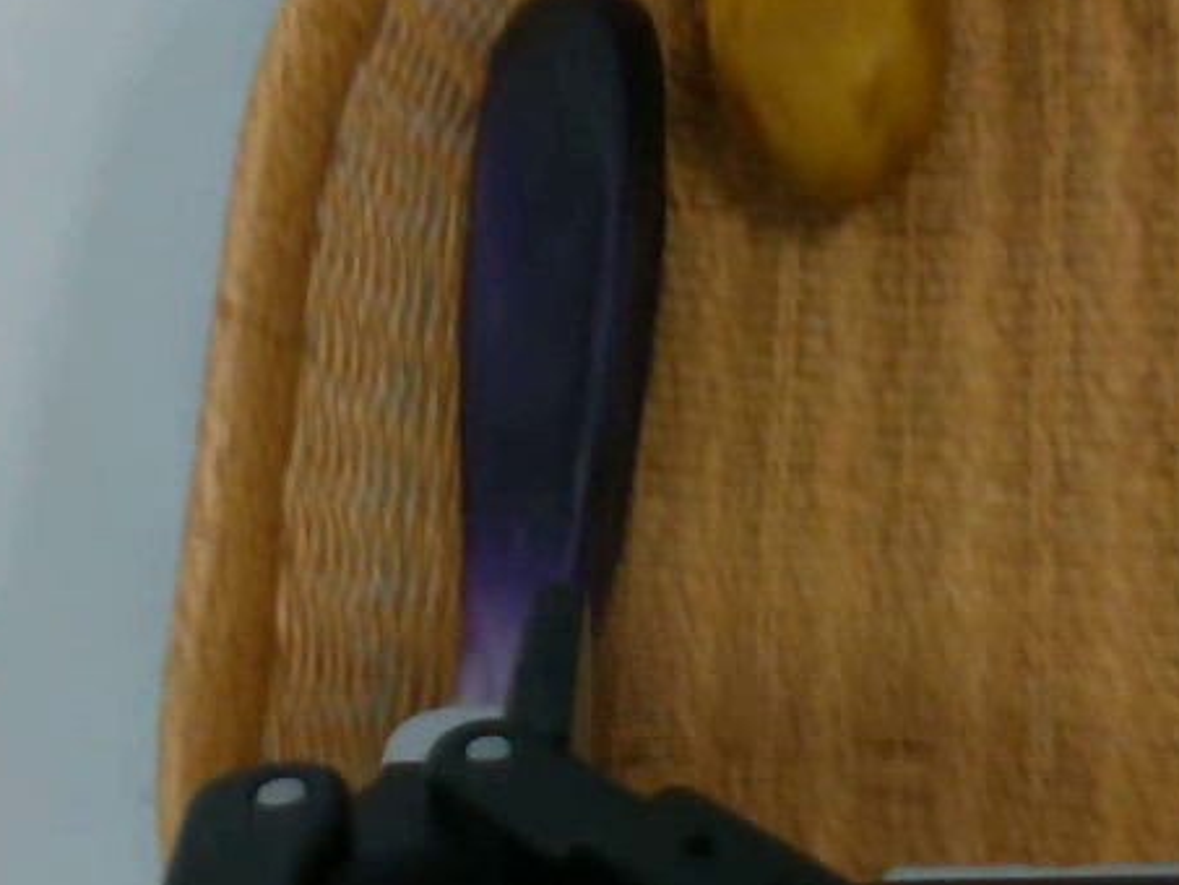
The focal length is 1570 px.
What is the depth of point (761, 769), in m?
0.327
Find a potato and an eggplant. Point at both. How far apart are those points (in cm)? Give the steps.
Potato: at (828, 3), depth ≈ 32.1 cm
Eggplant: at (558, 318), depth ≈ 33.6 cm
Gap across the image ≈ 8.4 cm
Depth gap = 33.6 - 32.1 = 1.5 cm
Total distance = √(gap across the image² + depth gap²) = √(8.4² + 1.5²) = 8.5 cm
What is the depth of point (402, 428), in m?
0.353
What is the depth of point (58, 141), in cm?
42.6
